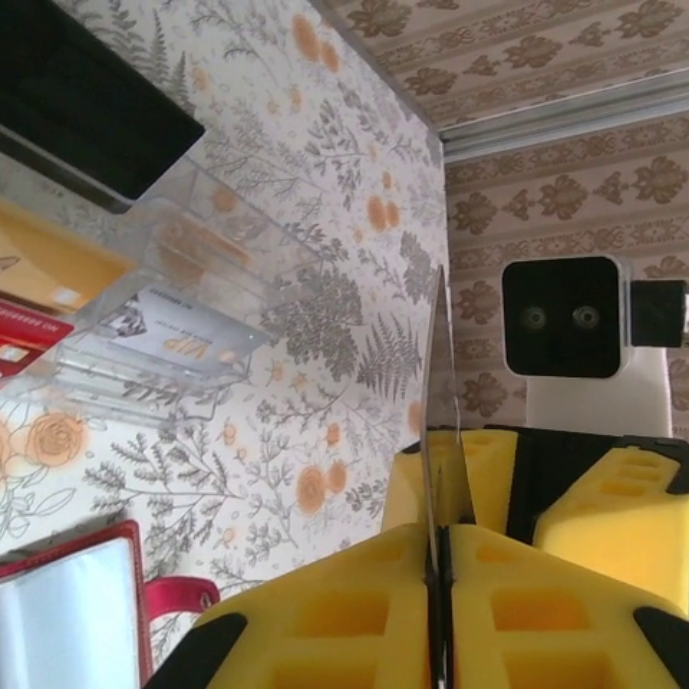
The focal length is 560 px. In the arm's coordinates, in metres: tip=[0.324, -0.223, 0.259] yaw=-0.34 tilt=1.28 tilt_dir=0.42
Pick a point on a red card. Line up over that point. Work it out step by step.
Red card: at (7, 336)
Spot straight below the gripper: left of the picture
Offset right in the picture ~ 0.040 m
Offset up in the picture ~ 0.073 m
Picture right, in the arm's axes = (cos(yaw), sin(yaw)) = (cos(-0.34), sin(-0.34)) = (0.943, -0.333)
Picture up, in the arm's axes = (-sin(yaw), cos(yaw)) = (0.333, 0.943)
Move = offset right * picture right + offset up * picture up = 0.040 * (0.943, -0.333) + 0.073 * (0.333, 0.943) = (0.062, 0.056) m
New position = tip + move = (0.324, -0.223) + (0.062, 0.056) = (0.386, -0.167) m
Distance to move = sqrt(0.062**2 + 0.056**2) = 0.084 m
Already lined up (within 0.02 m)? 0.084 >= 0.02, so no
